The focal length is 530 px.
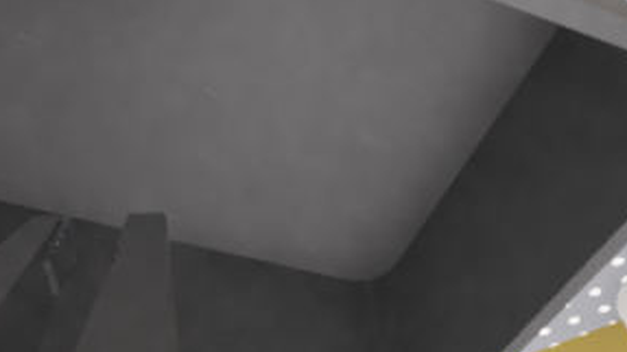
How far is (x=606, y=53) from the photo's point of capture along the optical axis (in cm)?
19.3

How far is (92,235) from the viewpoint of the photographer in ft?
0.876

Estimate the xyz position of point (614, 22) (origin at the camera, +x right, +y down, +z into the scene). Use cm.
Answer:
(7.4, -3.8, 12.9)

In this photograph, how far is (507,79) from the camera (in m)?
0.236

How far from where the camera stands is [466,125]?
25.1 centimetres

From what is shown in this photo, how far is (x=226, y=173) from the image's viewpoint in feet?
0.848

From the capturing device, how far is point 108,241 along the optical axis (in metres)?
0.268

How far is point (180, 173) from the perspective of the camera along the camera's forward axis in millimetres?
256

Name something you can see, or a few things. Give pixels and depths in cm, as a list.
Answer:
- bin [121,62]: 21.5 cm

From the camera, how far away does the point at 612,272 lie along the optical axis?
13.11 inches
